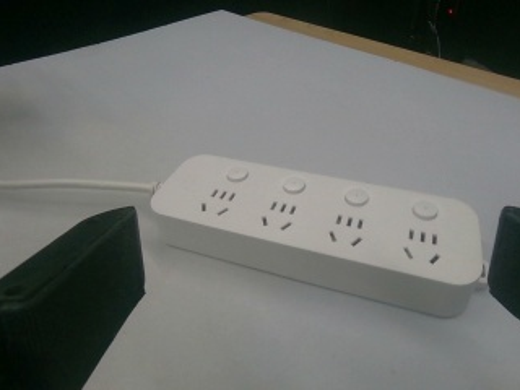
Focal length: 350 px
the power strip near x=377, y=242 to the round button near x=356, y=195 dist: 0.040 m
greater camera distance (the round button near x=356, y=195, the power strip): the round button
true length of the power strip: 0.199 m
